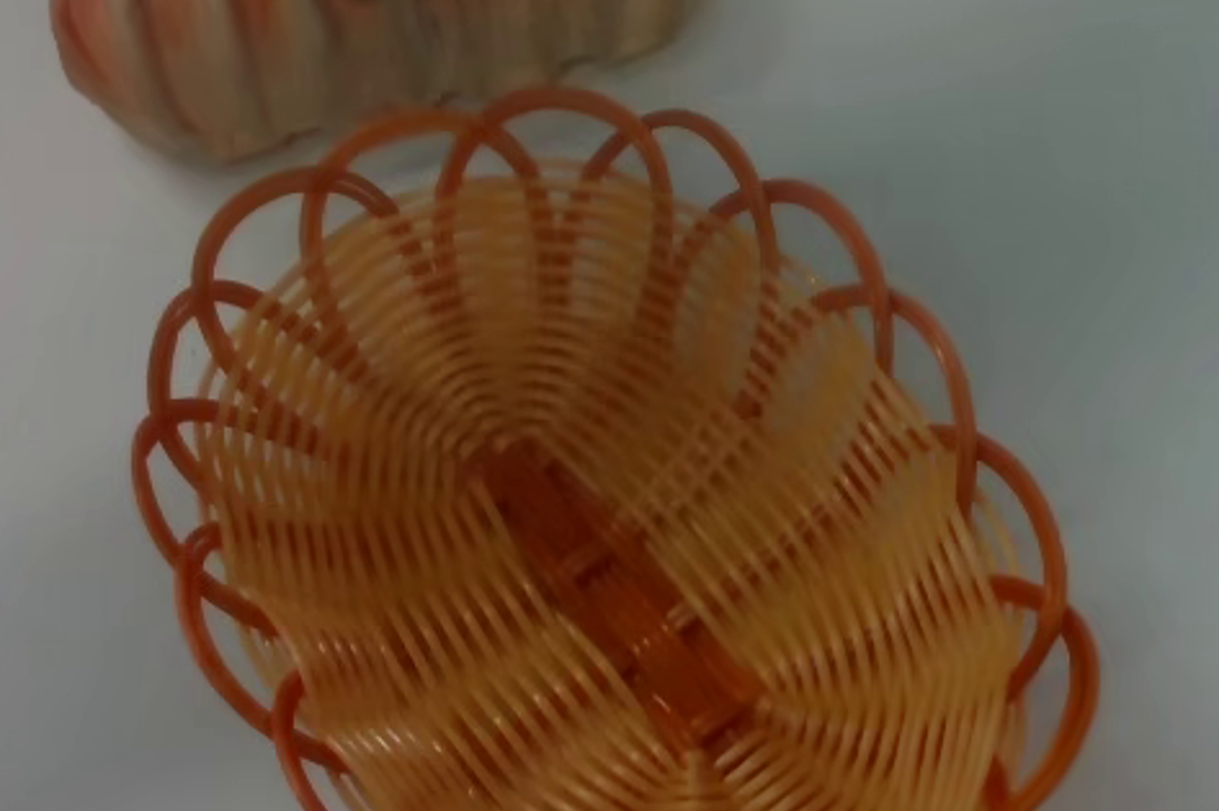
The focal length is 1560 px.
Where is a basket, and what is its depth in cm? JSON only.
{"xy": [645, 632], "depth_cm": 26.8}
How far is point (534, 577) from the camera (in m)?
0.28
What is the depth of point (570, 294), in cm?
29.4
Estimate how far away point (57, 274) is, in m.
0.34
